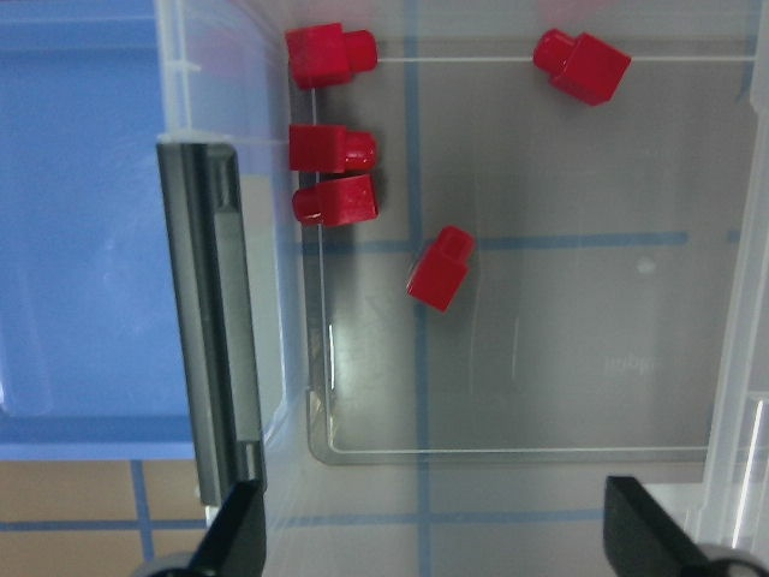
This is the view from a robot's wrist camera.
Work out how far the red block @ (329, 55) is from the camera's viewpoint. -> 35.5 centimeters
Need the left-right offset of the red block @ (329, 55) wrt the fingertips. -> 5.1 centimeters left
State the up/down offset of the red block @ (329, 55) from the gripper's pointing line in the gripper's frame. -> 18.4 centimeters up
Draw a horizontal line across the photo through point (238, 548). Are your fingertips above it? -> yes
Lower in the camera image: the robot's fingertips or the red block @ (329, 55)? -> the robot's fingertips
